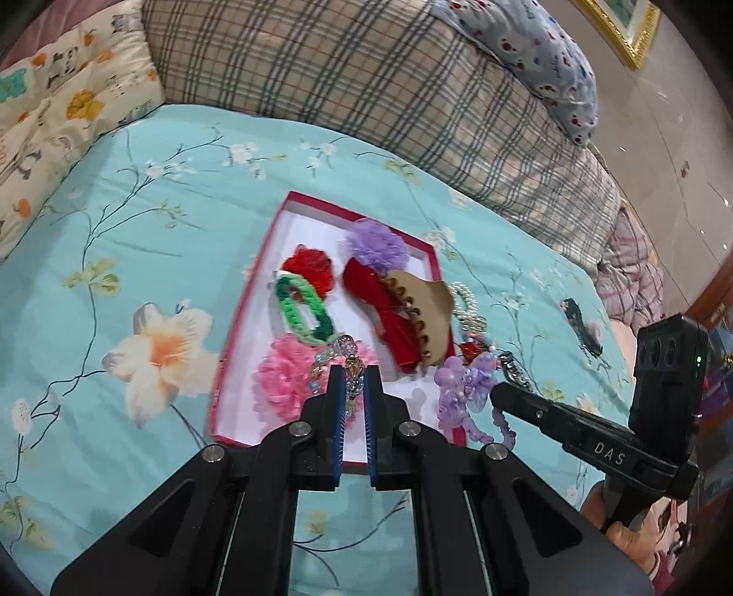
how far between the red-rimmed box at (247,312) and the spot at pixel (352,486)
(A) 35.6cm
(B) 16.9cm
B
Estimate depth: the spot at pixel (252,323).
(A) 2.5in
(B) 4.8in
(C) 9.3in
C
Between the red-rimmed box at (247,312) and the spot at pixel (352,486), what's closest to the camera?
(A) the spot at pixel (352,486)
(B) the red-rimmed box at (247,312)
A
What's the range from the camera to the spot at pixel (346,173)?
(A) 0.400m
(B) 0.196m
A
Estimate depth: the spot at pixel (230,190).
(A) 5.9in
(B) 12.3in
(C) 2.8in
B
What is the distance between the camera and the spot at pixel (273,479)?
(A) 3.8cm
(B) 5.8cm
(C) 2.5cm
B
